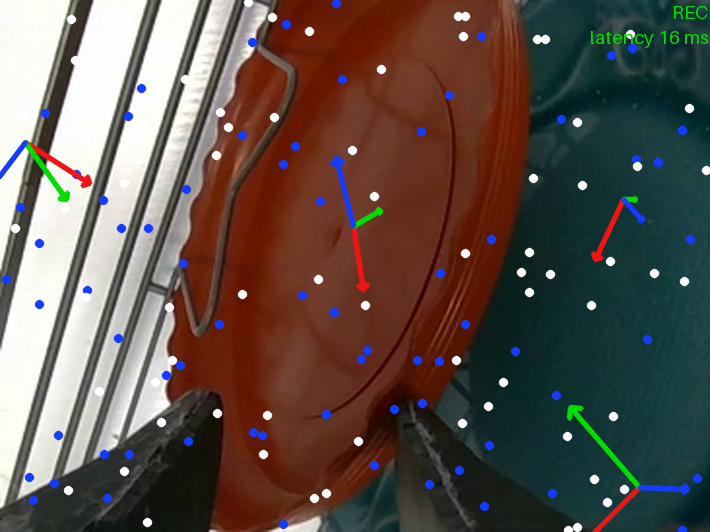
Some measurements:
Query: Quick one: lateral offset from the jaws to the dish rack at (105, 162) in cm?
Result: 8.2cm left
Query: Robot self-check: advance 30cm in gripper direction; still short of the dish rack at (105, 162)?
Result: No
